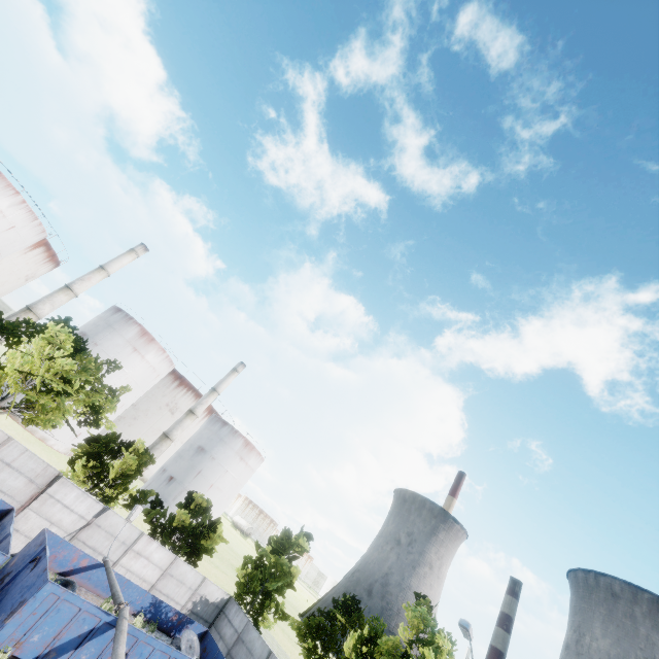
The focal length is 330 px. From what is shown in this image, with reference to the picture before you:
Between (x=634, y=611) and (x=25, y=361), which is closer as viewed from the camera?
(x=25, y=361)

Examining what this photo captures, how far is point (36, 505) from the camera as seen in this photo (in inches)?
665

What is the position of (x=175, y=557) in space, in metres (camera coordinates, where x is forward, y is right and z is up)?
(21.41, -10.00, -14.82)

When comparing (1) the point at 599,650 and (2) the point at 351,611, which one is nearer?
(2) the point at 351,611

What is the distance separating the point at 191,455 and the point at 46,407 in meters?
37.9

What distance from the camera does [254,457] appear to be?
58250 millimetres

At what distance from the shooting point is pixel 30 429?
3872 cm

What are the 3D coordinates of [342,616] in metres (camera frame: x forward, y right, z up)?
(22.84, 0.89, -19.88)

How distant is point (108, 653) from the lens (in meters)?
13.1

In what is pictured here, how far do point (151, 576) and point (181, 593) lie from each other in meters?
2.67

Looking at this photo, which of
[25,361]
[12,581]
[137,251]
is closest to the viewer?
[12,581]

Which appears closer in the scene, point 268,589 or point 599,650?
point 268,589

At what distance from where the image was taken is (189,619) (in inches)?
757

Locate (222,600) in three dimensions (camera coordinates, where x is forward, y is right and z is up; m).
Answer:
(23.45, -7.59, -19.31)

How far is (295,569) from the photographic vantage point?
26.9m

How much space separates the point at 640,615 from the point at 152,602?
299ft

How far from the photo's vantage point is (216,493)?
5338cm

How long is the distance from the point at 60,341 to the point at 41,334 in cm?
107

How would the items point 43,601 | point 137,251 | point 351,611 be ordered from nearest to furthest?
point 43,601, point 351,611, point 137,251

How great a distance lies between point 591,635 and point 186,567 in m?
86.8

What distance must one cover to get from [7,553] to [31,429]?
1437 inches

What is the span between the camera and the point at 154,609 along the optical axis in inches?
709

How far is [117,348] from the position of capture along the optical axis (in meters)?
44.9
